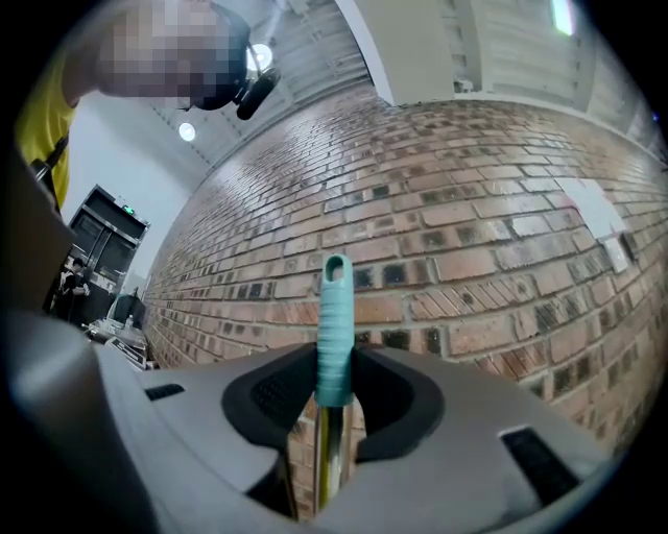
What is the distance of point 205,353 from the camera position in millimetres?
405

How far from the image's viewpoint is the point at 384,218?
1.120 ft

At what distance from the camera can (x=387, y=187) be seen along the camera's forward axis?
380 millimetres

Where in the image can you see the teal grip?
(335,312)

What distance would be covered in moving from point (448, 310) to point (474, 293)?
5.4 centimetres

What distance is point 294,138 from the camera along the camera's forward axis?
1017mm

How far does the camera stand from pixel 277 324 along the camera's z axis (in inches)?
13.23

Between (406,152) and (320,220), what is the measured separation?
35.9 cm

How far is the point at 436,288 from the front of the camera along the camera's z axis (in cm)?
23.7

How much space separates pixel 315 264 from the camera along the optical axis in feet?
1.198

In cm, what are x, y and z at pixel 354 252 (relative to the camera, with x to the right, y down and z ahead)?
(4.3, -2.7, 33.5)

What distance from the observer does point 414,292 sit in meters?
0.251

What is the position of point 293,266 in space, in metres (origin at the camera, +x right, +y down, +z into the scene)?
(-0.103, 0.003, 0.392)

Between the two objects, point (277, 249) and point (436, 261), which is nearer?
point (436, 261)

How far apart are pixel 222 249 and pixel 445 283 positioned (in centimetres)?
81.3

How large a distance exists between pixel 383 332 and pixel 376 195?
0.326 m

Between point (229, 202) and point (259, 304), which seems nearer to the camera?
point (259, 304)

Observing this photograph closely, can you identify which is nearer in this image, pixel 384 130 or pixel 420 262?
pixel 420 262
